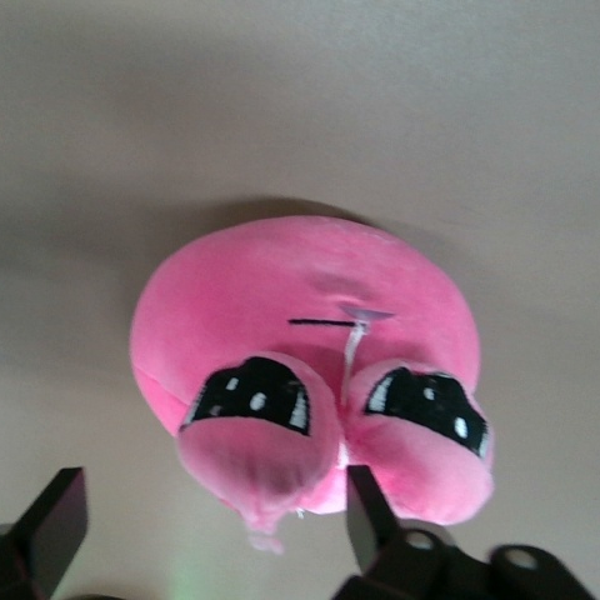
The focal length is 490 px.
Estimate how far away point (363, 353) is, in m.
0.193
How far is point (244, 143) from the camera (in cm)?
28.0
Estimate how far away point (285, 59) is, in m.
0.257
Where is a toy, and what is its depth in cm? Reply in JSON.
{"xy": [304, 349], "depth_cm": 19.3}
